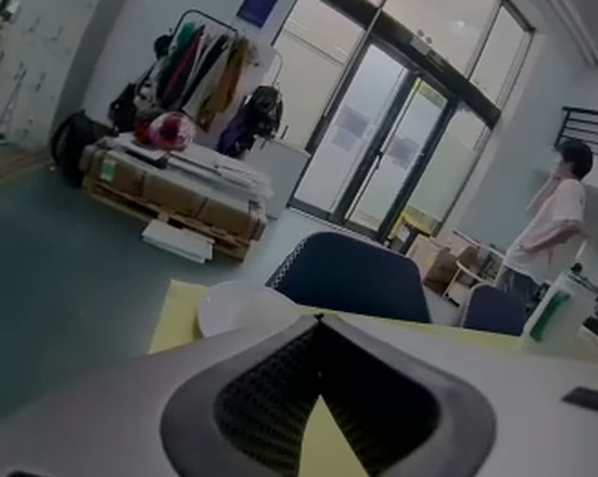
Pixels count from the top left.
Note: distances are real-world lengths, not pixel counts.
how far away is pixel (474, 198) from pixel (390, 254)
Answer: 3.89 metres
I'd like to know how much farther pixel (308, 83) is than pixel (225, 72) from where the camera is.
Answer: 0.88 metres
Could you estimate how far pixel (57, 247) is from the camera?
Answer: 1.14 metres
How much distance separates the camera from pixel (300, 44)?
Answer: 2.59 metres
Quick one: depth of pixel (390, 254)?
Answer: 0.56 metres
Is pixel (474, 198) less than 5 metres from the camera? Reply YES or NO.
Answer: YES
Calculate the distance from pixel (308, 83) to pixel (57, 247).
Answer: 2.80 metres
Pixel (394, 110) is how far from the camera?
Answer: 3.15 metres
